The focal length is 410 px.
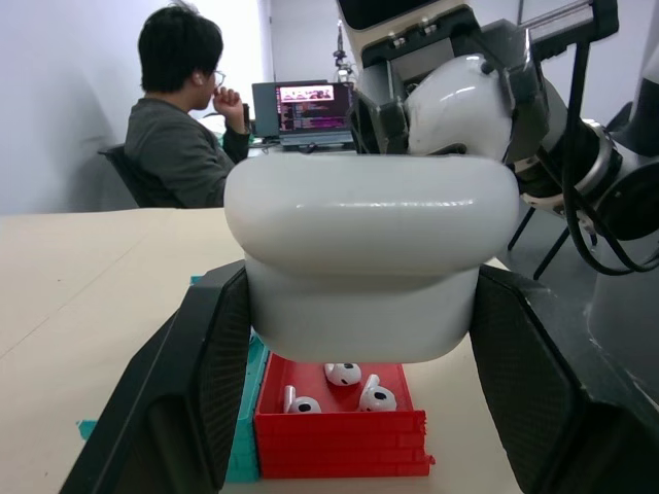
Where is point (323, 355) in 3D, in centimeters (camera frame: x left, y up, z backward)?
(0.1, -2.4, -9.1)

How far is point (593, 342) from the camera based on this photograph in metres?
0.06

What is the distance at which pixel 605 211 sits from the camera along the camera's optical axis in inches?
11.23

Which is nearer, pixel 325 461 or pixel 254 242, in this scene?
pixel 254 242

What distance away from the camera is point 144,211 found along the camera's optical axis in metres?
0.73

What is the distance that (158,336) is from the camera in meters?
0.07

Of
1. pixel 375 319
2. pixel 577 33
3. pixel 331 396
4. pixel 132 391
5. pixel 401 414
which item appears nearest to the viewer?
pixel 132 391

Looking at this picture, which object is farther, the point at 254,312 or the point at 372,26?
the point at 372,26

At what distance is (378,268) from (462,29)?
10.8 centimetres

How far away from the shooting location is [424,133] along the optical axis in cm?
10.9

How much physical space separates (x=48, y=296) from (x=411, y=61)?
423 mm

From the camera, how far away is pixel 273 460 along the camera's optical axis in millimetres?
187

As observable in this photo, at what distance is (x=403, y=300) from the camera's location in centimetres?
8.4

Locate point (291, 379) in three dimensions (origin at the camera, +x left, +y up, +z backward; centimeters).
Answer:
(2.1, -8.2, -25.5)

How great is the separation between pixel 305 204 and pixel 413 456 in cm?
15.6

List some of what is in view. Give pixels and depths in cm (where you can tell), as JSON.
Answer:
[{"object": "laptop", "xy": [309, 108]}, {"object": "seated person", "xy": [181, 124], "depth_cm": 96.7}, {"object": "red tray", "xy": [340, 437], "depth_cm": 17.9}, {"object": "white case", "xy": [371, 251], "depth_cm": 7.3}]

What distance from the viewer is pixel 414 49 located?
0.474 ft

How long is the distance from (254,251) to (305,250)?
0.037 feet
